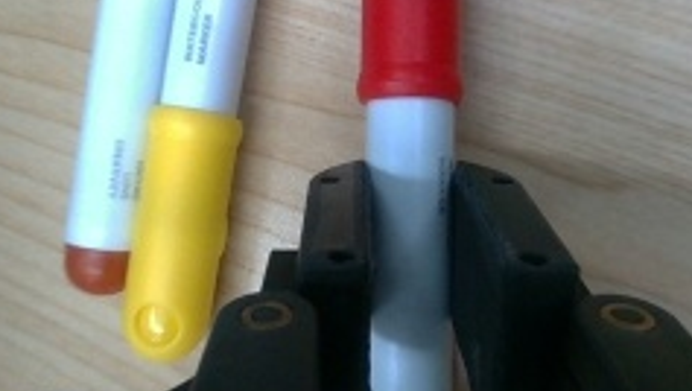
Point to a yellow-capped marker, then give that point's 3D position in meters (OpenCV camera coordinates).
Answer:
(182, 202), at (-0.030, 0.001, 0.115)

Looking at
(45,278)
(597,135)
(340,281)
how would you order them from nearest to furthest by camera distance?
1. (340,281)
2. (597,135)
3. (45,278)

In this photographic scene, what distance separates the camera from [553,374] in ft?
0.25

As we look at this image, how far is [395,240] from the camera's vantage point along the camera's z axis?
9.2 cm

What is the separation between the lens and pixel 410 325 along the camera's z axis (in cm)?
9.2

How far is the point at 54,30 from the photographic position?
0.456 feet

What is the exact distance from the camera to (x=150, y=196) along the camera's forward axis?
116 mm

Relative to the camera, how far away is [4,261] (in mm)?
142

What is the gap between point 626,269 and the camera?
0.361 feet

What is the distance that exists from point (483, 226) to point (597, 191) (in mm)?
42

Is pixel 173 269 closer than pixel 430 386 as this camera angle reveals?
No

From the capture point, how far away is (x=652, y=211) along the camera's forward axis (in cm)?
10.9

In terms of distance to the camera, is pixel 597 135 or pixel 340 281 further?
pixel 597 135

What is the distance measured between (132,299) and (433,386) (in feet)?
0.19

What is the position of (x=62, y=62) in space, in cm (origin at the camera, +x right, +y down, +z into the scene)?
(-6.2, -2.9, 13.8)

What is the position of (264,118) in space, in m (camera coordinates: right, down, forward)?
(-0.016, -0.015, 0.127)

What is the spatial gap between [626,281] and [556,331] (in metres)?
0.04

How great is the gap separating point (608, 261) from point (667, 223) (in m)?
0.01
